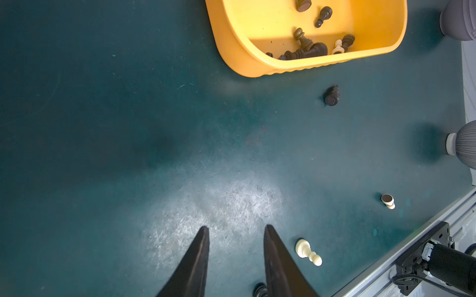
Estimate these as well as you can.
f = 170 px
where's the small cream-white plastic pawn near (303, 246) relative to the fingertips? xyz in cm, axes x right, y down, z forward
[9.0, 7.8, 12.9]
